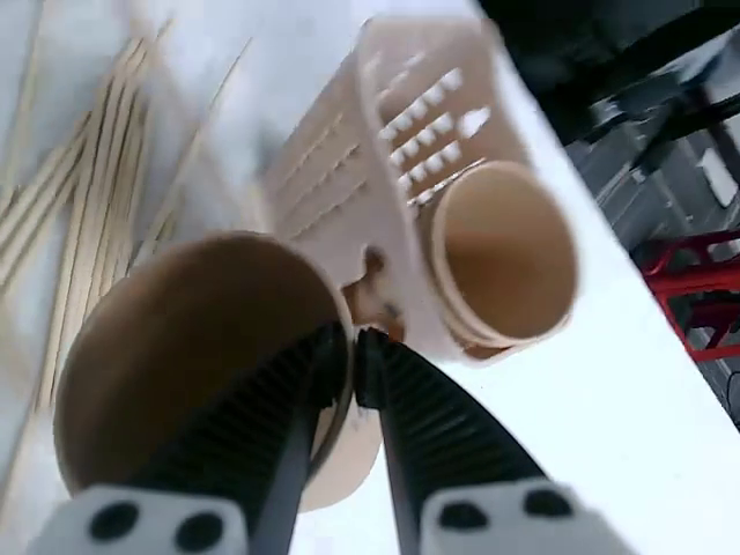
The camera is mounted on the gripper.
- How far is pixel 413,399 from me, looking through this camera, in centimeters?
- approximately 11.1 cm
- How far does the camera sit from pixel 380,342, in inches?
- approximately 5.4 in
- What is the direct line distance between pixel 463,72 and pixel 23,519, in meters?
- approximately 0.304 m
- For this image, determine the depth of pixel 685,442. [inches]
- approximately 19.5 in
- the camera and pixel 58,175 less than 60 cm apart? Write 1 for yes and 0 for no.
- 1
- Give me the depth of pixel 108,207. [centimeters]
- approximately 29.2 cm
